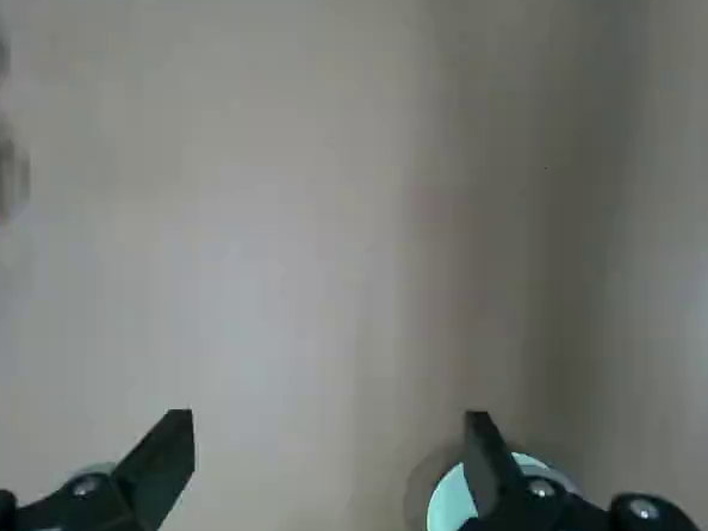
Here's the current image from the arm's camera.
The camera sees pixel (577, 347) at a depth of 617 millimeters.
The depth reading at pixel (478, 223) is 598 millimeters.
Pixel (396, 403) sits 641 millimeters from the camera.
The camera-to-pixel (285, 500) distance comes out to 662 millimeters.
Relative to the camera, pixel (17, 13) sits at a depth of 572 millimeters.
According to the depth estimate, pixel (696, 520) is 641 millimeters from the camera.
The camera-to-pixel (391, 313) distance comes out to 625 millimeters.
